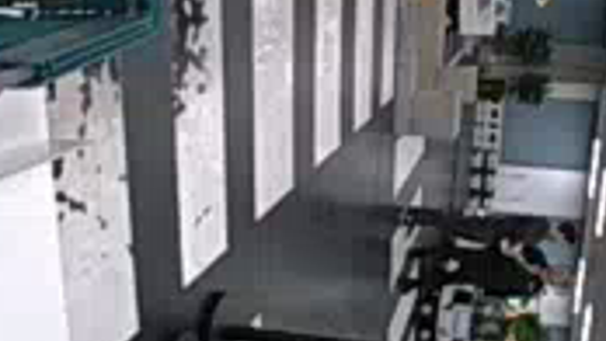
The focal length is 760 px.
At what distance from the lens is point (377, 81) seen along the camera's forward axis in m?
5.674

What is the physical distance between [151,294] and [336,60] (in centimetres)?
232.1

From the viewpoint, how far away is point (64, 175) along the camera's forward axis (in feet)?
6.366

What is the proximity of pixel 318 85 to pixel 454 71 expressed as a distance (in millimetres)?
4112

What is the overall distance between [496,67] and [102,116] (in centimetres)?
1143.7

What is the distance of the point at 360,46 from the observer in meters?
5.042

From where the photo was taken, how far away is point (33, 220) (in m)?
0.599

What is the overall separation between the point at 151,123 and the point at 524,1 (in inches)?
444.78

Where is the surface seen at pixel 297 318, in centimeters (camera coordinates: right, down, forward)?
(-2.2, 81.1, 411.7)

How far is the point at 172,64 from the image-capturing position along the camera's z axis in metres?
2.465

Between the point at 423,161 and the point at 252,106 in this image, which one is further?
the point at 423,161

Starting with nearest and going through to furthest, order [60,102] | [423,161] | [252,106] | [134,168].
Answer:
[60,102]
[134,168]
[252,106]
[423,161]

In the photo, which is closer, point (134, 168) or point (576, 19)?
point (134, 168)

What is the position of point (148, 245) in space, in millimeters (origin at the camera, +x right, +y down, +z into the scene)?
(-482, 237, 2403)

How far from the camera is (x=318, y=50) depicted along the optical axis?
407.2 centimetres

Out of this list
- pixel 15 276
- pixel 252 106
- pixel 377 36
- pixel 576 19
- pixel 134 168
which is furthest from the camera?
pixel 576 19

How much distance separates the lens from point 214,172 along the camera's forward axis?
2866 mm

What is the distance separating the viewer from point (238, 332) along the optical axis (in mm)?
2965

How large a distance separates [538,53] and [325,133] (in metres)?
9.206

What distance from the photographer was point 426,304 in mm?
8977

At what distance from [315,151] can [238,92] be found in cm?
122.5

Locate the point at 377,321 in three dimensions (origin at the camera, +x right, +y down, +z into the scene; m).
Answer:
(0.673, 1.349, 6.648)

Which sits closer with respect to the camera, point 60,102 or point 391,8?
point 60,102
